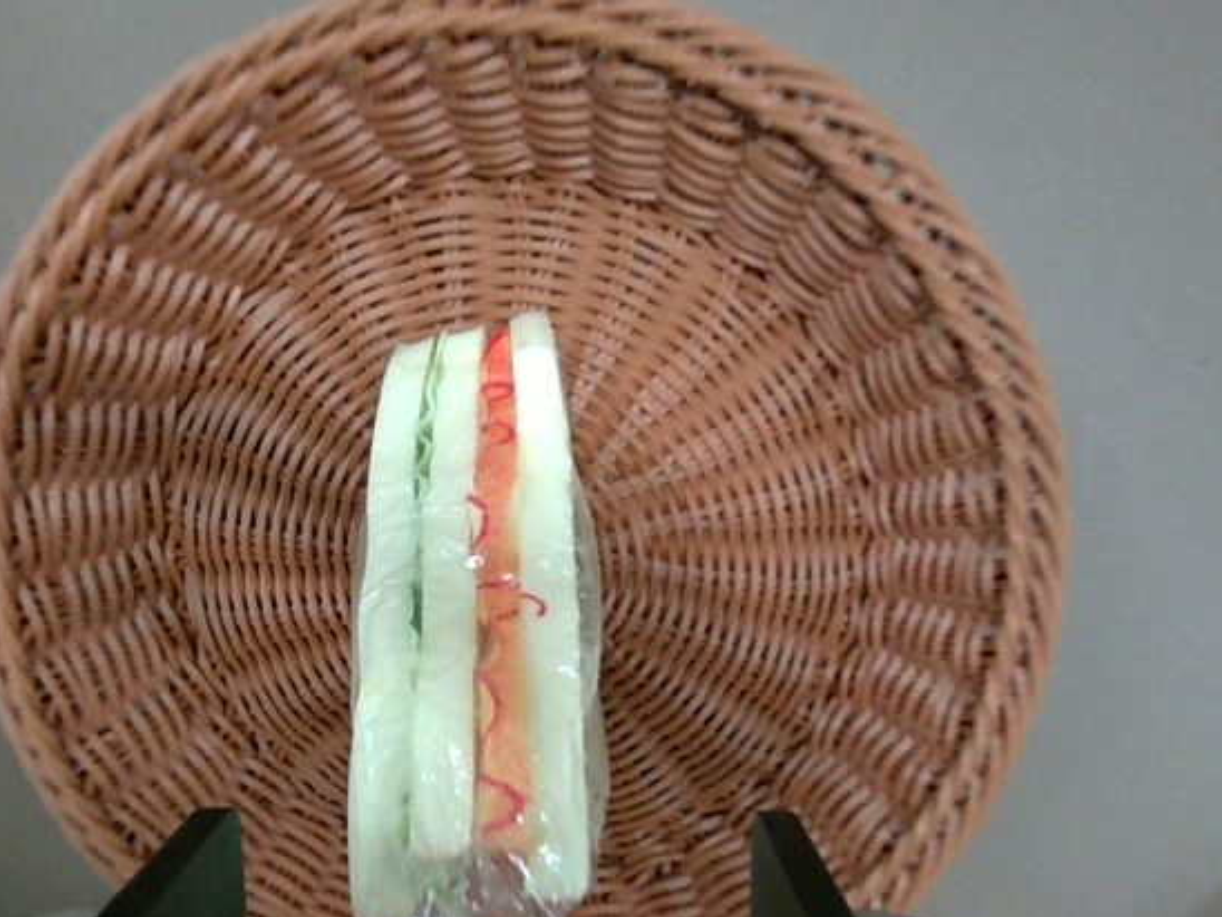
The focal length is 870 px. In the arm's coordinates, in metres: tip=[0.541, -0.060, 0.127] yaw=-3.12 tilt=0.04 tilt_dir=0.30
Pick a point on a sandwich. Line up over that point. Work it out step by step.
Sandwich: at (473, 650)
Spot straight below the gripper: (505, 818)
Gap right in the picture ≈ -0.007 m
Gap up in the picture ≈ 0.028 m
Picture right, in the arm's axes = (cos(yaw), sin(yaw)) = (cos(-3.12), sin(-3.12)) = (-1.000, -0.022)
Picture up, in the arm's axes = (-sin(yaw), cos(yaw)) = (0.022, -1.000)
Move = gap right × picture right + gap up × picture up = -0.007 × (-1.000, -0.022) + 0.028 × (0.022, -1.000) = (0.008, -0.028) m
New position = tip + move = (0.541, -0.060) + (0.008, -0.028) = (0.549, -0.088) m
Distance to move = √(0.008² + (-0.028)²) = 0.029 m
Lined up to begin with (within 0.02 m)? 0.029 ≥ 0.02, so no
